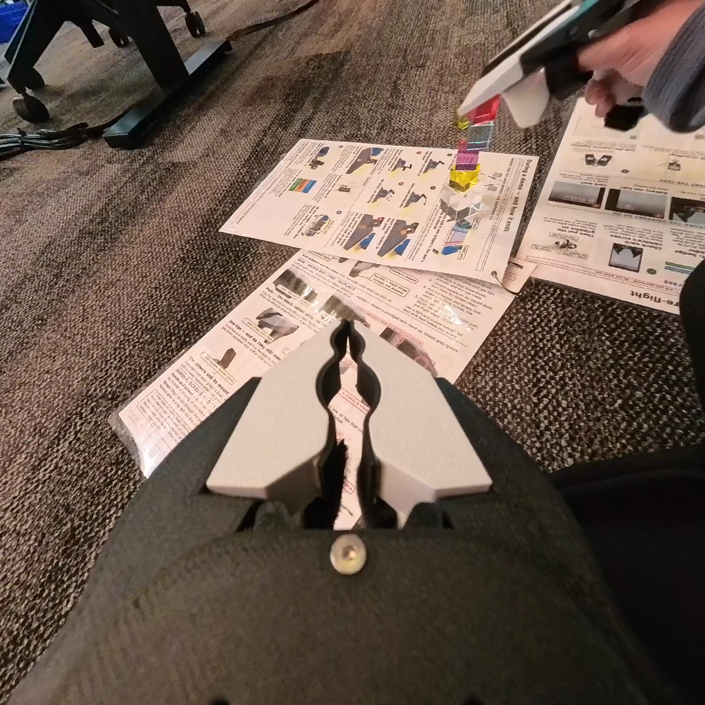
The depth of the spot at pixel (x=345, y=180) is 501 mm.
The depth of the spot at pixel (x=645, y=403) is 262 mm.
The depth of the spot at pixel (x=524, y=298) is 334 mm.
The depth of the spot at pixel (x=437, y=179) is 464 mm.
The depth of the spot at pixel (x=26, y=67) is 848 mm.
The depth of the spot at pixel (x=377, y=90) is 652 mm.
